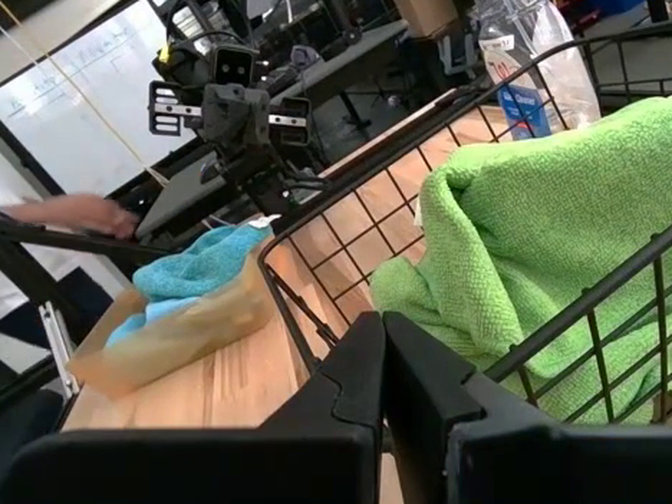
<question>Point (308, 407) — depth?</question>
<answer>6.2 centimetres</answer>
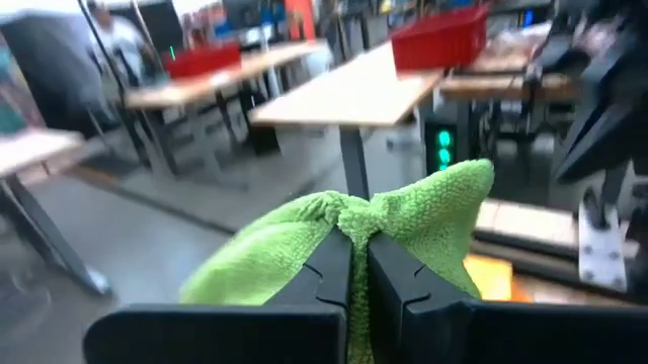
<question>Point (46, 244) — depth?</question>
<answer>224.1 centimetres</answer>
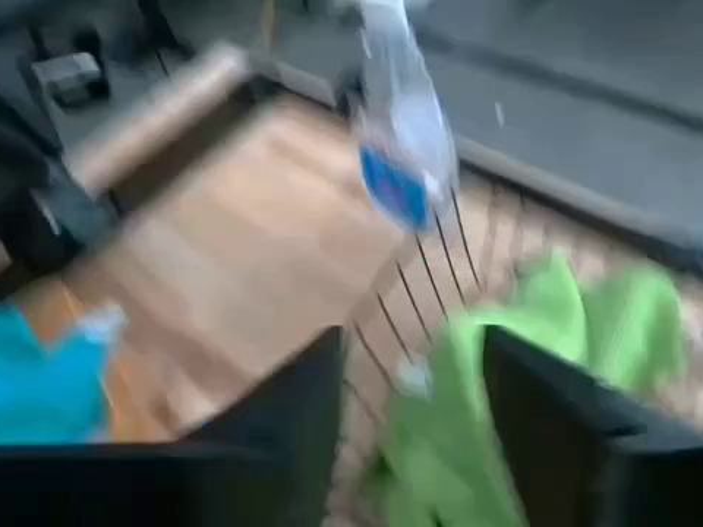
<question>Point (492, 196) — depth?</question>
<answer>52.8 centimetres</answer>
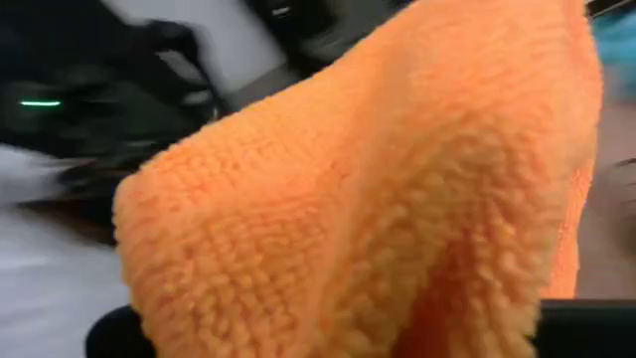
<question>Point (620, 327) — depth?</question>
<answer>3.4 centimetres</answer>
